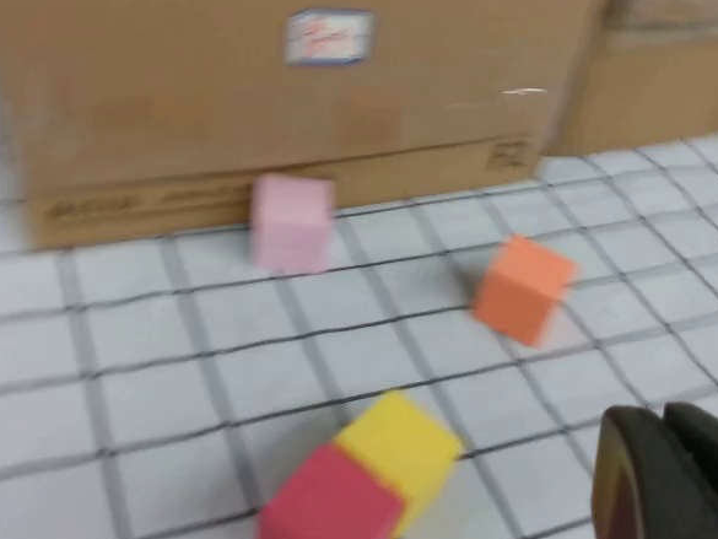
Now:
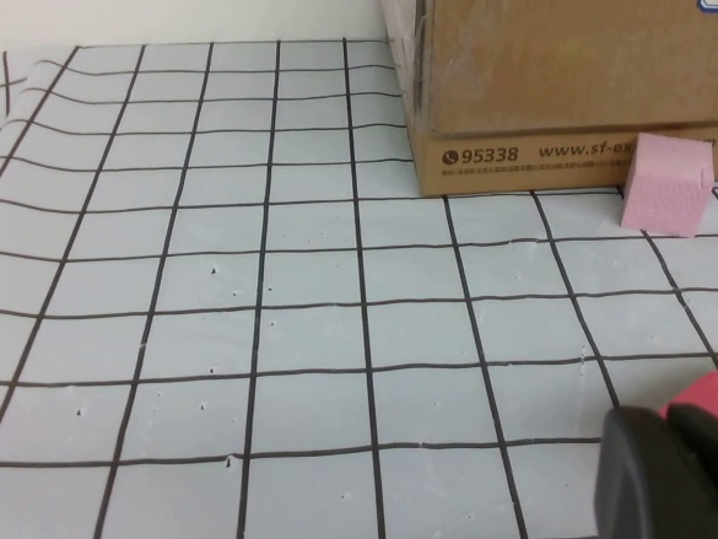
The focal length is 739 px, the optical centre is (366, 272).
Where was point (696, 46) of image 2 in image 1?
[301, 93]
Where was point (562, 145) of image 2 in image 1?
[187, 190]
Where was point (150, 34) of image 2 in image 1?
out of view
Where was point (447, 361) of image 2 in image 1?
[61, 459]
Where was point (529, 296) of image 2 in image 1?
[157, 362]
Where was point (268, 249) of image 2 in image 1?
out of view
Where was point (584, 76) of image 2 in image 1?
[195, 125]
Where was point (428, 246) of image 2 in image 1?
[43, 312]
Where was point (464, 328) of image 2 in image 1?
[81, 413]
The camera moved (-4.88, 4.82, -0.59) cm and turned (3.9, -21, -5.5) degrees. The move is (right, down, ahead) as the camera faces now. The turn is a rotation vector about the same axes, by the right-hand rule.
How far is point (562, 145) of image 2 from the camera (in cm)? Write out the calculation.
Match in image 1: (187, 190)
Lens distortion: small
With the camera's turn undone = (187, 190) rotated by (-3.9, 21, 5.5) degrees = (468, 239)
Disparity in x = 468 - 562 = -94 px
Pixels from centre = 468 - 366 = 102 px
Depth = (focal length * move right - pixels from centre * move ahead) / disparity = (739 * (-4.88) - 102 * (-0.59)) / (-94) = (-3606.32 - (-60.18)) / (-94) = -3546.14 / (-94) = 37.7 cm
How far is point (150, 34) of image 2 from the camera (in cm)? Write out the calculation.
Match in image 1: out of view, so can't triangulate
Depth by eye ≈ 55.5 cm
